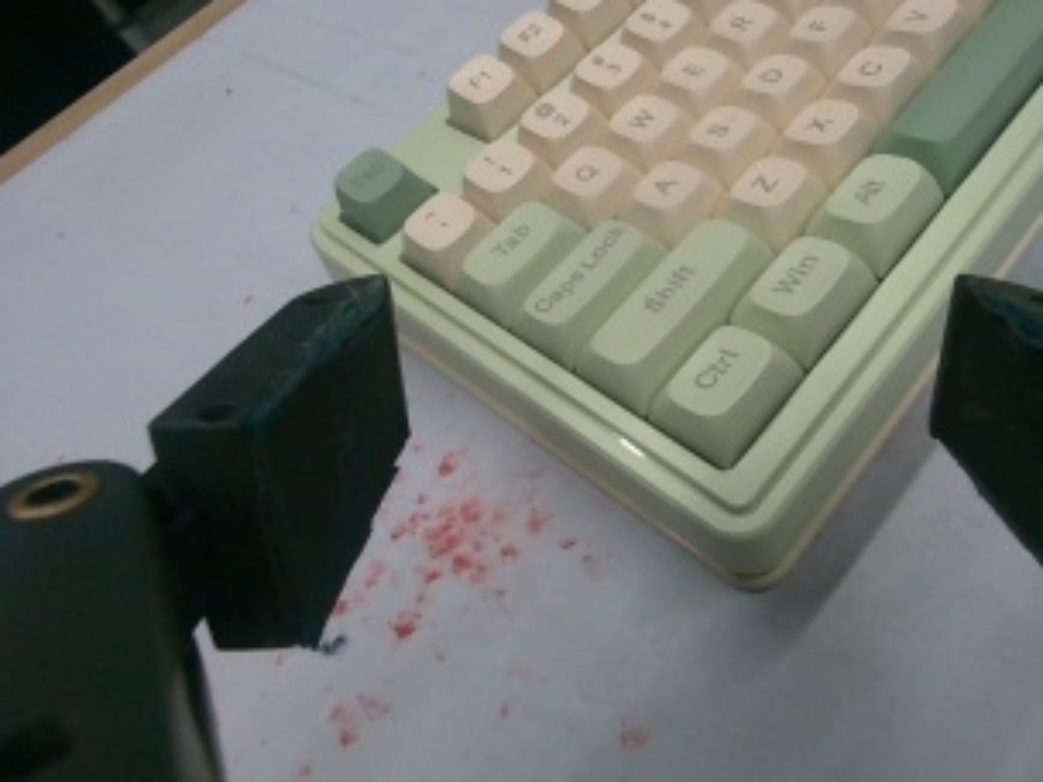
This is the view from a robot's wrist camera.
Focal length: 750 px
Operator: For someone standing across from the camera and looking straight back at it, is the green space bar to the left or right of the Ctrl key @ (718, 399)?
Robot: left
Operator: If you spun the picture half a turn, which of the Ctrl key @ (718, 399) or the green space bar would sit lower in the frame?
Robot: the green space bar
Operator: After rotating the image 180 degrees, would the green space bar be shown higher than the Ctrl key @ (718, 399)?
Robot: no
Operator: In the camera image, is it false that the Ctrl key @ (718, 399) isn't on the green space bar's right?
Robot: no
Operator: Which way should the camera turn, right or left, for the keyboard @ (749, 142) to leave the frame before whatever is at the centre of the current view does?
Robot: left
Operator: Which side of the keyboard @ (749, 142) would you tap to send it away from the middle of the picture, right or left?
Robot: left
